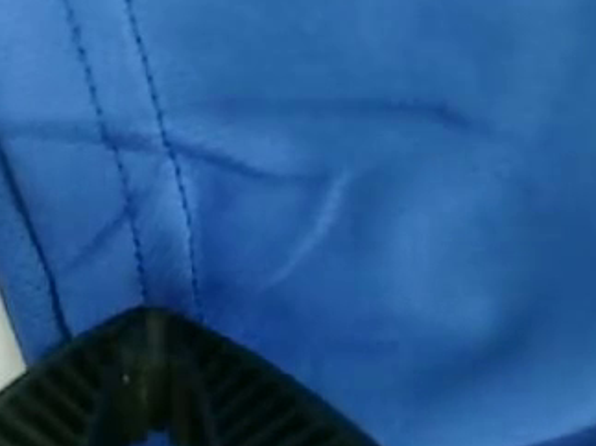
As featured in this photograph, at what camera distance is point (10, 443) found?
0.296 feet

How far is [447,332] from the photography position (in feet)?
0.409

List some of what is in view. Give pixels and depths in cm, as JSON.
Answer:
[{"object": "blue shirt", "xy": [392, 102], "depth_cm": 11.6}]

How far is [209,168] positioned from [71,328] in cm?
3.2

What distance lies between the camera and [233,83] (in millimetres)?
112

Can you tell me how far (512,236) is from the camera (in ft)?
0.404

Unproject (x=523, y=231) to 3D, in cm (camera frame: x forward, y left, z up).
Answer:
(12.3, -3.2, -0.1)

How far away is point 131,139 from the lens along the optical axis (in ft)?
0.362

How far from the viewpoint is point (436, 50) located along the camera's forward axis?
0.378 feet

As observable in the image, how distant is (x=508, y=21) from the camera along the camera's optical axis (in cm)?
11.5

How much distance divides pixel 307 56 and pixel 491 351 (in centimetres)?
5.1

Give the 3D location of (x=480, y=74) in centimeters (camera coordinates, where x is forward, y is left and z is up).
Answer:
(11.7, -2.5, 2.0)

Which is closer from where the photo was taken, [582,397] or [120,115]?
[120,115]

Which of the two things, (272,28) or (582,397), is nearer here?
(272,28)

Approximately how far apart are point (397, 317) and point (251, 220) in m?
0.026

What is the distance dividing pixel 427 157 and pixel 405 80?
0.037 feet

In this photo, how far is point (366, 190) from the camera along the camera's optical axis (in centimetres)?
11.8
